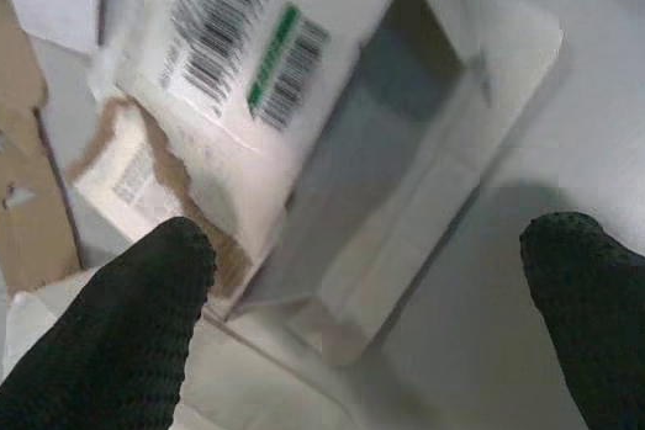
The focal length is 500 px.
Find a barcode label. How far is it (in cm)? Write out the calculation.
Position in the image: (281, 102)
Endpoints: (267, 123), (320, 27)
Size in the image = sqrt((320 - 267)^2 + (123 - 27)^2) = 110 px
Actual size ≈ 2.1 cm
Distance = focal length * actual size / size in the image = 500 * 2.1 / 110 = 9.5 cm
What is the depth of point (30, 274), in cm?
18.6
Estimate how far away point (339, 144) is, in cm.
11.0
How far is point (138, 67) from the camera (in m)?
0.118
